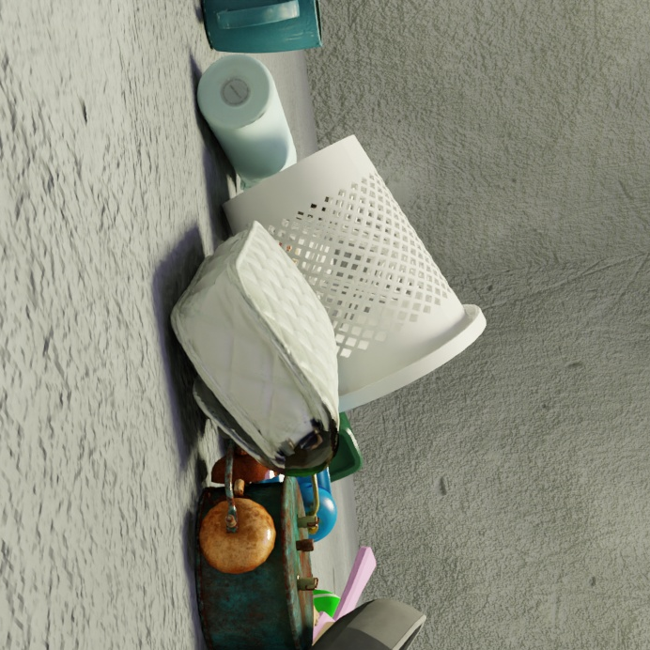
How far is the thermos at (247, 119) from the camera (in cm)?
80.0
